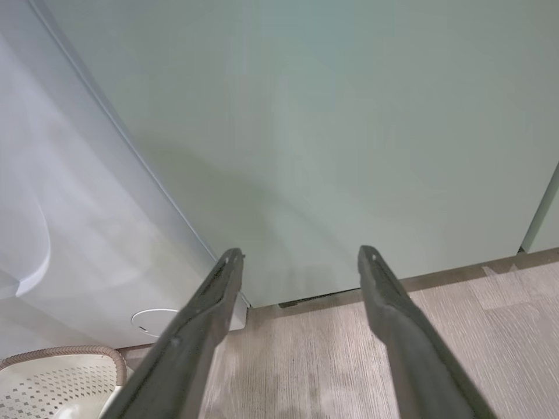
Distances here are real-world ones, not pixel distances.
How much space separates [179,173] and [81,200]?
0.340ft

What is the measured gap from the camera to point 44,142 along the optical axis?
243mm

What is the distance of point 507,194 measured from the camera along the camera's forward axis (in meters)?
0.31

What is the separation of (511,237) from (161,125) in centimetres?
44.9

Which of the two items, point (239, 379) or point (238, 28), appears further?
point (239, 379)

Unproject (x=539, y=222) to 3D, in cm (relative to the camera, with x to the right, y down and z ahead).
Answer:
(34.7, 1.7, 34.7)

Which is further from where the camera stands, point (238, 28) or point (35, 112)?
point (35, 112)

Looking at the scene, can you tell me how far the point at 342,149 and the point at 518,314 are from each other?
411mm

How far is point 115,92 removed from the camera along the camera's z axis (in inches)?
8.73

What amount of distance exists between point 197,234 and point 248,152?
127mm

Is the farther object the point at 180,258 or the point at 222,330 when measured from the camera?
the point at 180,258

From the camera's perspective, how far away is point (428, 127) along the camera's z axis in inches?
9.88

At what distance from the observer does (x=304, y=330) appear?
19.32 inches

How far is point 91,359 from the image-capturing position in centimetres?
42.0

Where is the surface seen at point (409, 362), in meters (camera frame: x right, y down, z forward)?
(0.031, 0.037, 0.065)

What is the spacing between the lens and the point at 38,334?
1.603 feet

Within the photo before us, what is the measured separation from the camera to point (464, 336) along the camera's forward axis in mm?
410
